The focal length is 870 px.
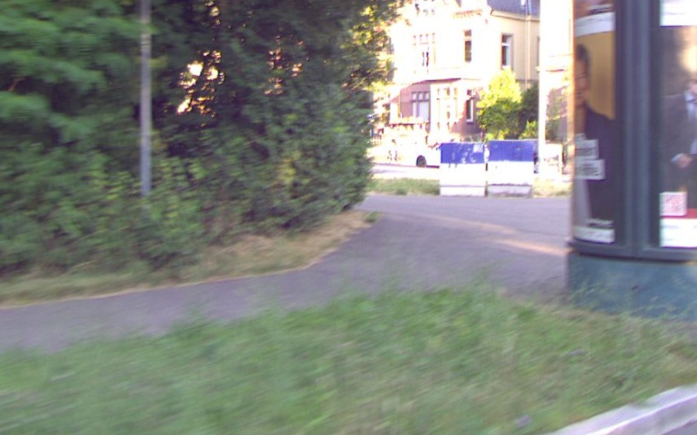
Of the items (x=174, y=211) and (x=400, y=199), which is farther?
(x=400, y=199)

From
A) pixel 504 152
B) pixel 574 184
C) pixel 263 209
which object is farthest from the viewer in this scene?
pixel 504 152

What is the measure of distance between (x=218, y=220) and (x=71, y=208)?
1835 mm

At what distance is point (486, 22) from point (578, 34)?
53386 mm

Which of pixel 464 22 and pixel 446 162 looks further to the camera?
pixel 464 22

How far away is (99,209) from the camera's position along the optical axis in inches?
340

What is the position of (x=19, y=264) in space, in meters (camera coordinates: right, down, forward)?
(-3.11, 0.42, 8.14)

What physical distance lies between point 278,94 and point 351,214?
3776 millimetres

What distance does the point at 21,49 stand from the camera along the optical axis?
24.9ft

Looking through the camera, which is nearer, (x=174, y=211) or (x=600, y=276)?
(x=600, y=276)

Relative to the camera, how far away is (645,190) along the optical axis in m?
7.02

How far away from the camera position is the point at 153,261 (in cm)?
875

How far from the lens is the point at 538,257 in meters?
10.1

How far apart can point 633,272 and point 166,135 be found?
6.78 m

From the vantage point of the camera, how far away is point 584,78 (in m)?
7.45

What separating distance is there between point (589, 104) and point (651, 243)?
124 centimetres

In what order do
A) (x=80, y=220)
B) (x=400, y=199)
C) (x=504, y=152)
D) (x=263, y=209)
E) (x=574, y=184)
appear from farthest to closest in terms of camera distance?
(x=504, y=152)
(x=400, y=199)
(x=263, y=209)
(x=80, y=220)
(x=574, y=184)

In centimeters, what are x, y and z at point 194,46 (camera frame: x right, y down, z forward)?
(-209, -222, 1149)

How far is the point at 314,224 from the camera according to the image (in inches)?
473

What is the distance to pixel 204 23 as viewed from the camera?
11.5 meters

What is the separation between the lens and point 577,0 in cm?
746

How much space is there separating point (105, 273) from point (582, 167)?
14.7 feet

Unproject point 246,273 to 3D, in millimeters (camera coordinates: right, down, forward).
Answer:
(-1055, 543, 8929)
